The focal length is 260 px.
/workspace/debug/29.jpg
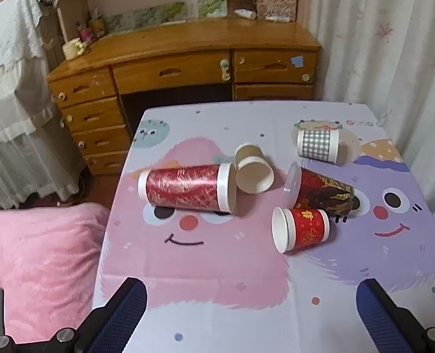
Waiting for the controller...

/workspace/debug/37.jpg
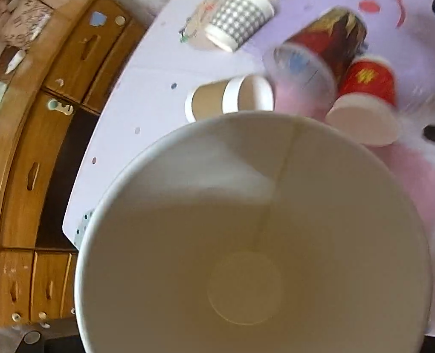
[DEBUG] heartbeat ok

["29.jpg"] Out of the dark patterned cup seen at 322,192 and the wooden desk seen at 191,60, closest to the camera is the dark patterned cup.
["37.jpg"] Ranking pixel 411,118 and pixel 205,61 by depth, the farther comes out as pixel 205,61.
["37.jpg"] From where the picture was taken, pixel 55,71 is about 27.4 inches away.
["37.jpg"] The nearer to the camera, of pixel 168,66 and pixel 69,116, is pixel 168,66.
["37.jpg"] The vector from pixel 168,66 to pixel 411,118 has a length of 15.0 inches.
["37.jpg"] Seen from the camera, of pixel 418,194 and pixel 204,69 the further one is pixel 204,69.
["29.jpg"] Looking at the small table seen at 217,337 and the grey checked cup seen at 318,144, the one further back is the grey checked cup.
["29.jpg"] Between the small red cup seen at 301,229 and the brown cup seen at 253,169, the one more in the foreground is the small red cup.
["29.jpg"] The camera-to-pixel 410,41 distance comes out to 18.4 inches.
